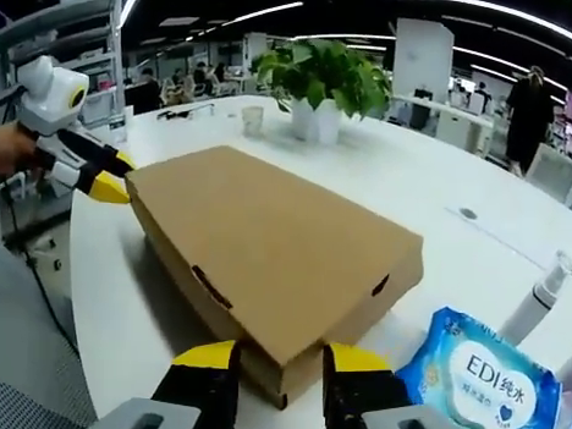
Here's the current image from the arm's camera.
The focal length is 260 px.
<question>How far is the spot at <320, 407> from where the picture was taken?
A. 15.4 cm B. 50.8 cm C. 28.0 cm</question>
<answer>A</answer>
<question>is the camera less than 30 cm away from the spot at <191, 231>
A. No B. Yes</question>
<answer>B</answer>
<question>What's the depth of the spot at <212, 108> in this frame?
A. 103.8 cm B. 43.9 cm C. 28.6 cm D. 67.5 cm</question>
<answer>A</answer>
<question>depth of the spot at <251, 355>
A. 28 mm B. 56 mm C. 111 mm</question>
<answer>C</answer>
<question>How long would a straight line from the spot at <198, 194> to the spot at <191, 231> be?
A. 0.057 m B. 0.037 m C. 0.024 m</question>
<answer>A</answer>
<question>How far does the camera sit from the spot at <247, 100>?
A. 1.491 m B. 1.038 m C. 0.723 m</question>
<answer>A</answer>
